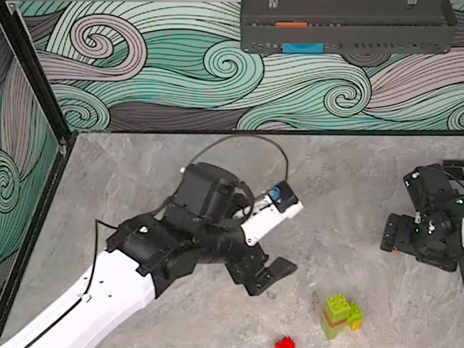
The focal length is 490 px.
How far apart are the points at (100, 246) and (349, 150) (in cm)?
61.7
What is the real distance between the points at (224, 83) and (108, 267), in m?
0.737
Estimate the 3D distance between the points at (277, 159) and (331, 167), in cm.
13.2
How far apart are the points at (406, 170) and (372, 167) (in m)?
0.083
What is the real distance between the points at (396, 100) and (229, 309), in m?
0.647
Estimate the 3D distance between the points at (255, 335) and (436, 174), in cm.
43.8
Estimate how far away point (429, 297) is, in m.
0.952
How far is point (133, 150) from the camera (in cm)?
120.8
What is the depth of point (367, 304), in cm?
94.5
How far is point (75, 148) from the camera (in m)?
1.203
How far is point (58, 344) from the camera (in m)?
0.443
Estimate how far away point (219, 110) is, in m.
1.220
